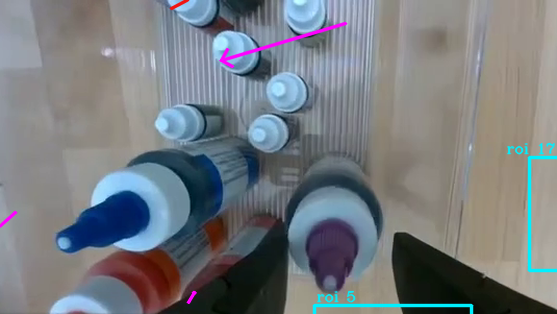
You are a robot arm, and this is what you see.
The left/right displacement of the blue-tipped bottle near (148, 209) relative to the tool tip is six centimetres left.
